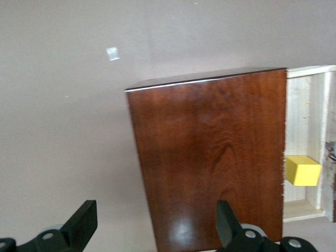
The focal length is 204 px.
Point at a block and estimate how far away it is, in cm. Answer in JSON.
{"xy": [302, 171], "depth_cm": 40.6}
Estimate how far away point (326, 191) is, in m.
0.422
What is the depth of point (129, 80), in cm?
51.8
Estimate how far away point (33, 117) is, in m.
0.542
